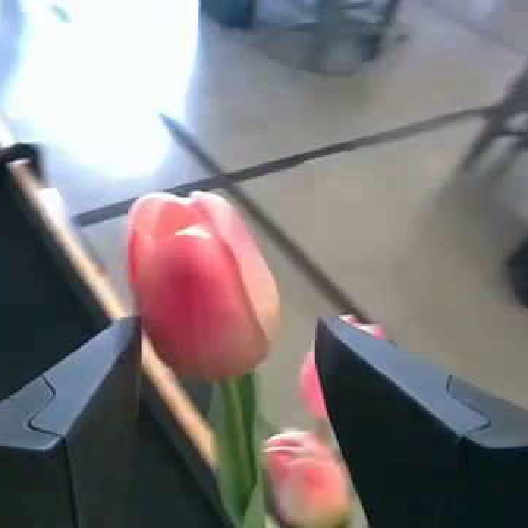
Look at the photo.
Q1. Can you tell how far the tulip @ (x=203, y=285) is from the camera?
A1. 101mm.

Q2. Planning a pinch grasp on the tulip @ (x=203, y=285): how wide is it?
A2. 33mm.

